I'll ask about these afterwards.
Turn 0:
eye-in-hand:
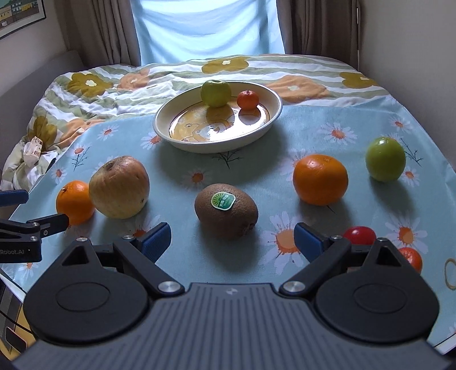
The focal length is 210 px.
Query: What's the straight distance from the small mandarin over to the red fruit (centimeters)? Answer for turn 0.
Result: Around 26.1 centimeters.
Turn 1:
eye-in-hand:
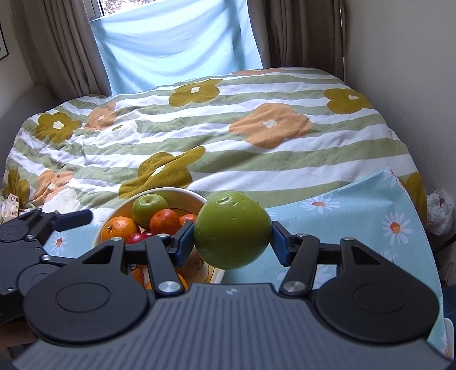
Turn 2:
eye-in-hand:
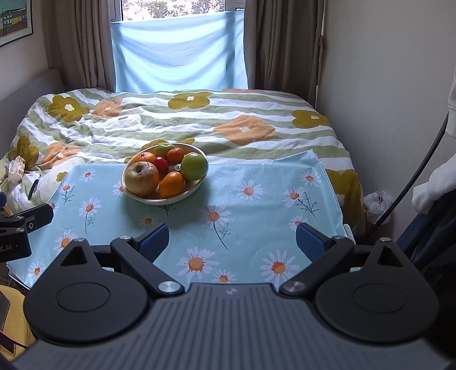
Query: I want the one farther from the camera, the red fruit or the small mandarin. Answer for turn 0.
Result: The small mandarin.
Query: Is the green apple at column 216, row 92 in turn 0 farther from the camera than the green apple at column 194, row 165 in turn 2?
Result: No.
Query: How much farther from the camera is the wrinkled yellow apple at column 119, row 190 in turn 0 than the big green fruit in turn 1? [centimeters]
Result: 7.8 centimeters.
